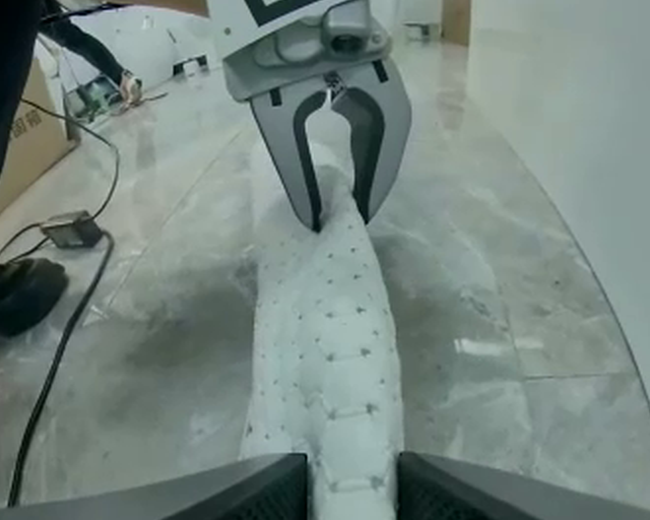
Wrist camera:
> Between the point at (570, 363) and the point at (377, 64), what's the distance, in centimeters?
about 25.7 centimetres
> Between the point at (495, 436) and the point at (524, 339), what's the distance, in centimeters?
about 8.4 centimetres
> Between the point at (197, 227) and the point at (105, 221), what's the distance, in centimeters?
about 23.0 centimetres
